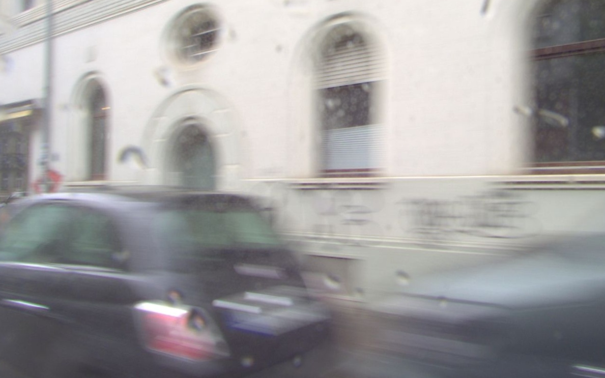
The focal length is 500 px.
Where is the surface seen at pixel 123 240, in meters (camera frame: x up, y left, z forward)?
(-0.26, 0.94, 2.78)

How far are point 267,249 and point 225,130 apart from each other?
4.85 meters

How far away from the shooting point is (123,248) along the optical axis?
2.79 metres

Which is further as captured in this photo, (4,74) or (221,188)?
(4,74)

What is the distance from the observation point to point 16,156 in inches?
716

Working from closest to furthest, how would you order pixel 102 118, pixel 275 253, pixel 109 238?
pixel 109 238, pixel 275 253, pixel 102 118

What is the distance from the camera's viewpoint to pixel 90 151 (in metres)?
11.3

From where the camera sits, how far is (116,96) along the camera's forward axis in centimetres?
1006

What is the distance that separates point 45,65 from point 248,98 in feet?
21.7

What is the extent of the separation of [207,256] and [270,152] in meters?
3.75

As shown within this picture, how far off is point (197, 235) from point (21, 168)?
16853mm

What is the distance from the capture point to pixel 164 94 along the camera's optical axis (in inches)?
360

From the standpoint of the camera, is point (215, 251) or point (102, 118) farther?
point (102, 118)

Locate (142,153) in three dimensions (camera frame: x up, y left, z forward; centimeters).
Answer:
(62, 288, 945)

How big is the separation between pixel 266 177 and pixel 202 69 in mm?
2307

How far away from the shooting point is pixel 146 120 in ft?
30.8

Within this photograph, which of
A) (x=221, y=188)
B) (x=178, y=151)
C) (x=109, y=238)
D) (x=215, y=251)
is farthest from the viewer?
(x=178, y=151)

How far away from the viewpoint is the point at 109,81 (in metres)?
10.2

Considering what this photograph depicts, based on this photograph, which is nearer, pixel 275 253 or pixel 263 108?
pixel 275 253

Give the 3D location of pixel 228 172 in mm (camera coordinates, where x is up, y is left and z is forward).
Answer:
(256, 1163, 7971)

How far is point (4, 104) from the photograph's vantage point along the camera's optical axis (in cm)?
1326

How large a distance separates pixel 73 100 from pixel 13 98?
276 cm

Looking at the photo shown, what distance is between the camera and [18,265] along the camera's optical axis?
340 centimetres
